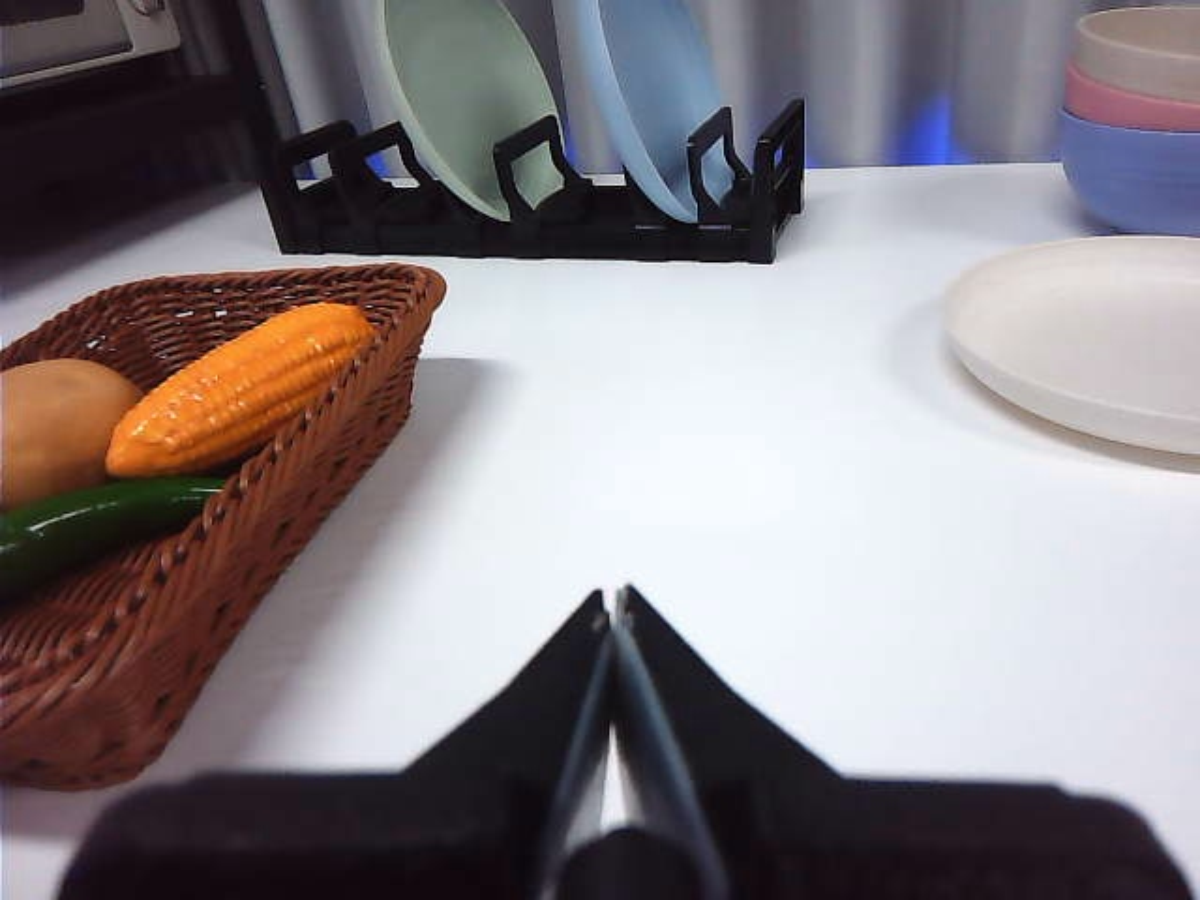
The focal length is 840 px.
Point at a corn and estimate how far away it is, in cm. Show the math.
Pixel: (242, 385)
Endpoints: (112, 474), (365, 318)
Span in pixels = √((365 - 112)² + (474 - 318)²) = 297 px
Real span ≈ 12.4 cm
Depth = focal length · real span / span in pixels = 840 · 12.4 / 297 = 35.1 cm
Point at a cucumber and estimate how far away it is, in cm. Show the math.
Pixel: (94, 522)
Endpoints: (90, 489), (117, 552)
Span in pixels = √((117 - 90)² + (552 - 489)²) = 69 px
Real span ≈ 2.5 cm
Depth = focal length · real span / span in pixels = 840 · 2.5 / 69 = 30.4 cm
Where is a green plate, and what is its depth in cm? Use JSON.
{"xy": [469, 85], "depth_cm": 61.7}
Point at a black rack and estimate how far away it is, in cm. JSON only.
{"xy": [544, 239], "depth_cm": 59.2}
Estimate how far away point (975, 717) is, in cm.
23.2
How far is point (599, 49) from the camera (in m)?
0.478
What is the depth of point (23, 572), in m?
0.288
